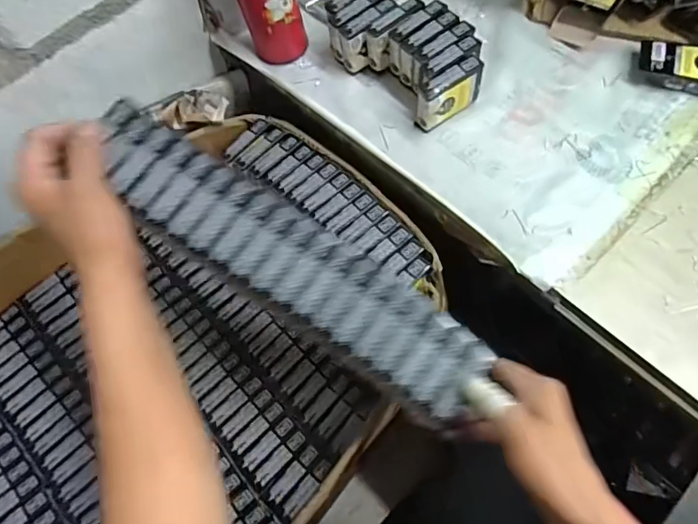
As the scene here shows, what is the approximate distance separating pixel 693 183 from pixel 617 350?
198 millimetres

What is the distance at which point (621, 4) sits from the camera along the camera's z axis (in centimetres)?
54.7

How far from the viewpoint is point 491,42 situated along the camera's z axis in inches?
22.08

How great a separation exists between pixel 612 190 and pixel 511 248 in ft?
0.406

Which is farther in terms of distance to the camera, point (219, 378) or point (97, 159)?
point (219, 378)

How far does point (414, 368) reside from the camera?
0.356 metres

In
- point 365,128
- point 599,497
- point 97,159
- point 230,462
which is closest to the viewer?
point 599,497

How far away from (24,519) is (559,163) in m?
0.626

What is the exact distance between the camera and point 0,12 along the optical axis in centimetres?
45.8

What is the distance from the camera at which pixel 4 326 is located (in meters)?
0.580

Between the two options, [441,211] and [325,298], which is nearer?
[325,298]

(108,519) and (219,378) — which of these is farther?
(219,378)

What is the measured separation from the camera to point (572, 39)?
1.845 ft

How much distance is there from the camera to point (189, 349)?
53.9 cm

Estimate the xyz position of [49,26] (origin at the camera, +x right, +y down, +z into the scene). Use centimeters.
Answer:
(-28.3, -22.4, 48.9)

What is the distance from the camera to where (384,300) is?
0.363 meters

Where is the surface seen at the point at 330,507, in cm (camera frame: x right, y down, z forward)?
(-3.8, 53.1, 104.3)

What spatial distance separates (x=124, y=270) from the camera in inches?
13.85

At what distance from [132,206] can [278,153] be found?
0.241 m

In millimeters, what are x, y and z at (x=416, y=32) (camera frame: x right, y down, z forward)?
(73, -244, 517)

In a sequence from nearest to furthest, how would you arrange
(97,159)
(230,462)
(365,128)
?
(97,159), (230,462), (365,128)

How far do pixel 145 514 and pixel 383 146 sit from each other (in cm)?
39.2

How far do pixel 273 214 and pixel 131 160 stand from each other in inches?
4.37
